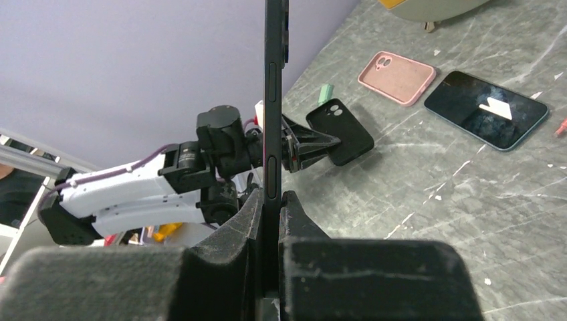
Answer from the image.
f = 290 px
Say how far the surface at x=87, y=150 is from the surface at x=231, y=19.
(A) 0.056 m
(B) 0.239 m
(C) 0.116 m
(D) 0.493 m
Answer:
(D)
Depth estimate for the surface at x=521, y=303, please.
(A) 0.289 m
(B) 0.483 m
Answer:
(A)
How much deeper does the surface at x=350, y=137 sit in the image than the surface at x=503, y=294?
(A) 0.304 m
(B) 0.202 m
Answer:
(B)
Please determine how far apart the surface at x=350, y=137 and the surface at x=37, y=114 are.
(A) 0.716 m
(B) 1.264 m
Answer:
(A)
Quick one: depth of the surface at x=37, y=114?
(A) 0.322 m
(B) 1.390 m
(C) 0.155 m
(D) 0.669 m
Answer:
(D)
Is the surface at x=231, y=19 or is the surface at x=269, y=21 the farther one from the camera?
(A) the surface at x=231, y=19
(B) the surface at x=269, y=21
Answer:
(A)
